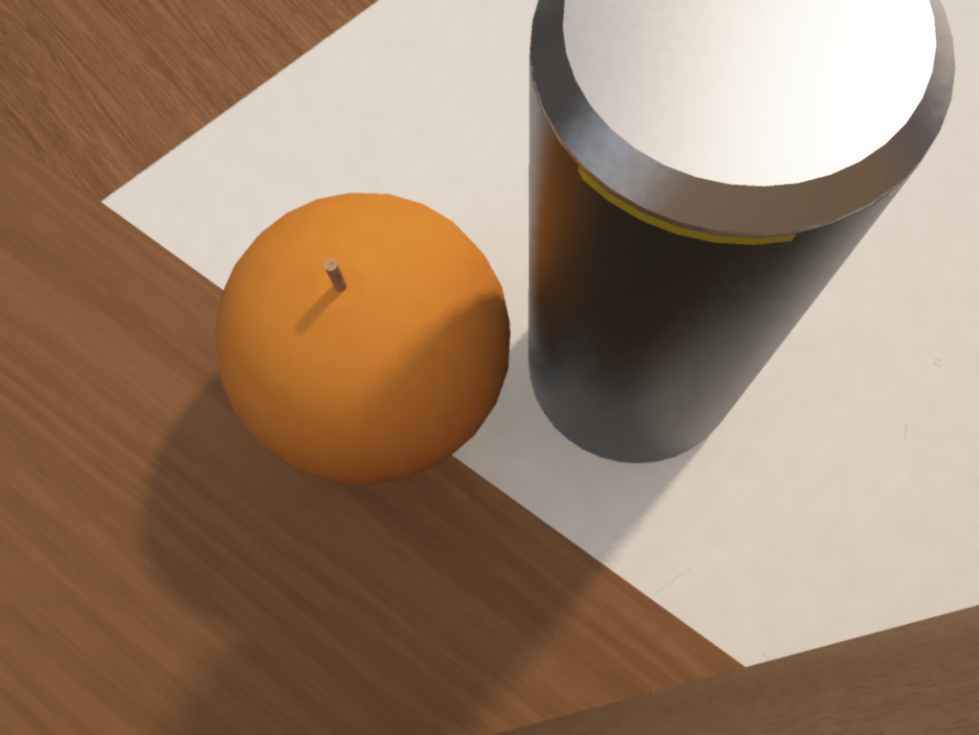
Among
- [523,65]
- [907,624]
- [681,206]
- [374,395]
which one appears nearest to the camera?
[681,206]

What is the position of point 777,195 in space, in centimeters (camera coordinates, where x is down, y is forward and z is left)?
(-2.0, 10.8, -3.3)

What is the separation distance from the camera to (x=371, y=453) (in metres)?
0.19

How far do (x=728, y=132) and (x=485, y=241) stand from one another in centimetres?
14.8

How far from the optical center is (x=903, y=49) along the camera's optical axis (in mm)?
112

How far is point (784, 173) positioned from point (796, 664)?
10.8cm

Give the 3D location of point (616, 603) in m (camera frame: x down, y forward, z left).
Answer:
(0.056, 0.222, -0.030)

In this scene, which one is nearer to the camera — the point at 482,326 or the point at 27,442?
the point at 482,326

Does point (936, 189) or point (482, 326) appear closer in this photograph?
point (482, 326)

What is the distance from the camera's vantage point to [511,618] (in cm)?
22.2

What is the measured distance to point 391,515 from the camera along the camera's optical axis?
231mm

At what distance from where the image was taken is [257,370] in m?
0.19

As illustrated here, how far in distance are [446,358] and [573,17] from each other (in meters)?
0.09

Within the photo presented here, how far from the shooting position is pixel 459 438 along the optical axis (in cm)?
20.2

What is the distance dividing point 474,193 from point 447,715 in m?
0.14

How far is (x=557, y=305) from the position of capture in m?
0.16

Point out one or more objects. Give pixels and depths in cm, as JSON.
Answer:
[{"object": "can", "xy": [706, 192], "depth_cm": 10.8}]

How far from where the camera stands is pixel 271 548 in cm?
23.0
